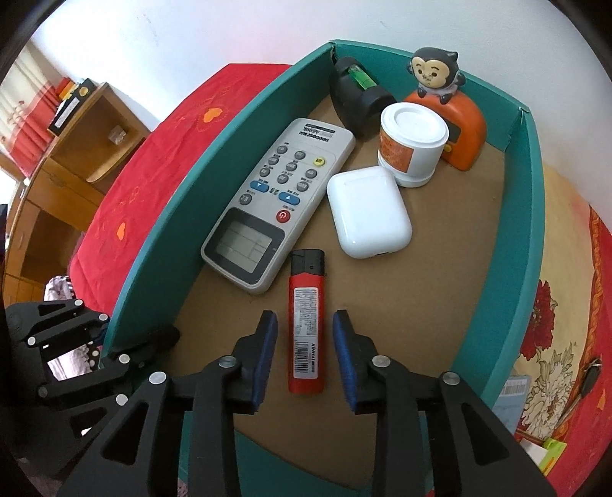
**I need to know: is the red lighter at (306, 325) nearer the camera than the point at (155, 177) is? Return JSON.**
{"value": true}

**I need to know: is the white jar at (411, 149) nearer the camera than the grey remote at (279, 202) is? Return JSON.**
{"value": true}

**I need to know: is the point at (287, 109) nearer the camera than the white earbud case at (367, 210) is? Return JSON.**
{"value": false}

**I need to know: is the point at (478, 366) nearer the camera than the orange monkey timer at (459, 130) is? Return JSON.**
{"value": true}

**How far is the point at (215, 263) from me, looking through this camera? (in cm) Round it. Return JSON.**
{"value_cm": 14}

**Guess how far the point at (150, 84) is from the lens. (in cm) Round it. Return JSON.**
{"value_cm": 42}

